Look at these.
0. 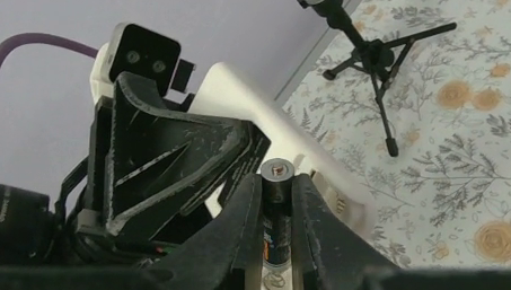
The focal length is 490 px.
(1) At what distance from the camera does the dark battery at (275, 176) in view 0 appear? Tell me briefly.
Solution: 5.3 inches, roughly.
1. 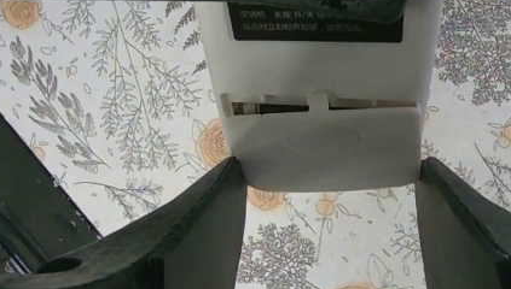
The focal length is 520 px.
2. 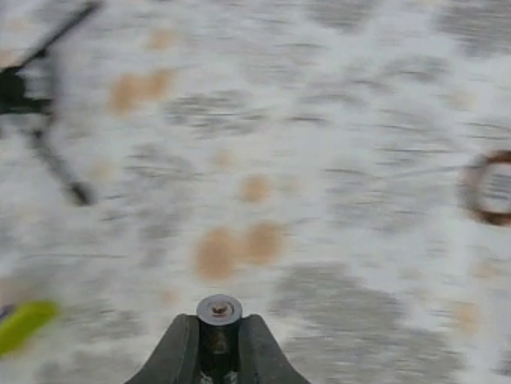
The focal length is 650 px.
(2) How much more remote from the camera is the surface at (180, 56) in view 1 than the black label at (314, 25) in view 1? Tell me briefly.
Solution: Around 10.3 inches deeper.
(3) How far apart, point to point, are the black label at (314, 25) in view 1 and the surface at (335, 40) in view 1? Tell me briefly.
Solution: About 0.2 inches.
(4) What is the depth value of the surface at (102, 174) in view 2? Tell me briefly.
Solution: About 21.7 inches.
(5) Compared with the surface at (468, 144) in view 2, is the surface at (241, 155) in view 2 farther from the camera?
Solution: yep
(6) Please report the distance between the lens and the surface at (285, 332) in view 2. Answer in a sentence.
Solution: The surface at (285, 332) in view 2 sits about 15.9 inches away.
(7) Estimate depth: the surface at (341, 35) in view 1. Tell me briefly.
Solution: About 4.2 inches.
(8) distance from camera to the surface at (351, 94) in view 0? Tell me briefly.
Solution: Close to 25.7 inches.
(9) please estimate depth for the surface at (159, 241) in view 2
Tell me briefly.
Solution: Around 19.3 inches.
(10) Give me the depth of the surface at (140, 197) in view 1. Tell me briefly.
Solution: Estimated at 15.2 inches.
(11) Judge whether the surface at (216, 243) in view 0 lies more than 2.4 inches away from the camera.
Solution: yep
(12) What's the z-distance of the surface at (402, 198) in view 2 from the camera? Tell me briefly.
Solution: About 14.9 inches.
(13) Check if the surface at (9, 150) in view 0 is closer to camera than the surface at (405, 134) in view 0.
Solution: nope
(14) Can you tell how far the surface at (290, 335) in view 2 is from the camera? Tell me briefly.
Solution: Depth: 15.8 inches.
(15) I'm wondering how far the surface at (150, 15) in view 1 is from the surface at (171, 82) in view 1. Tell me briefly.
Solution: Close to 1.9 inches.
